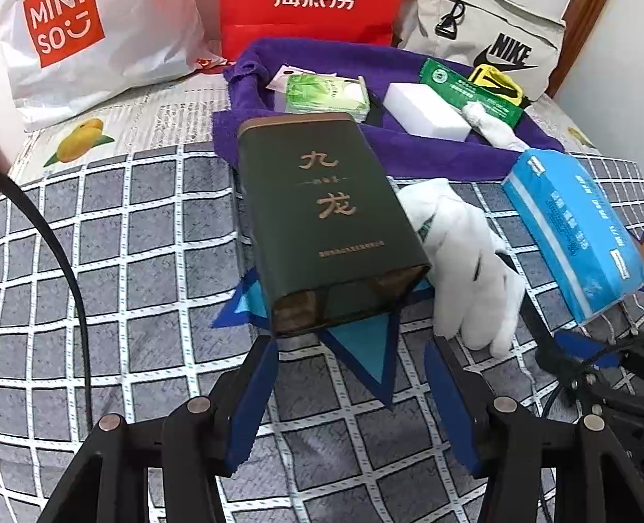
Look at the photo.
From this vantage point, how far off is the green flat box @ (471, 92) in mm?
Approximately 297 millimetres
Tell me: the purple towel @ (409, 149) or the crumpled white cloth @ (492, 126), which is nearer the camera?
The purple towel
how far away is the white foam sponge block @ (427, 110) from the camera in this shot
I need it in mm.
Approximately 262 millimetres
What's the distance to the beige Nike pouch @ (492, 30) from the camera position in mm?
Approximately 323 millimetres
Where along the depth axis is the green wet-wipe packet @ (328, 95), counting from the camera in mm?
Approximately 260 millimetres
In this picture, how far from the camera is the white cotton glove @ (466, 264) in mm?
Approximately 176 millimetres
